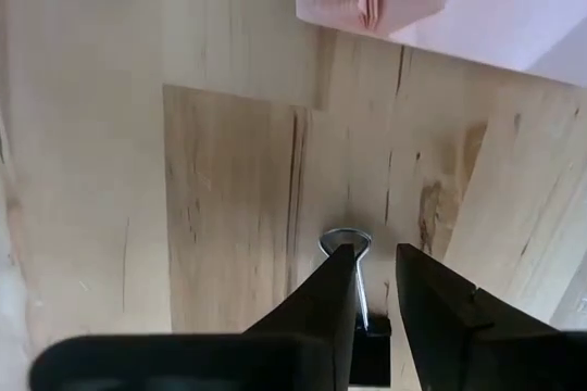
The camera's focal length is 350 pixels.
The binder clip at (x=372, y=355) lies roughly 4.0 cm from the fingertips.
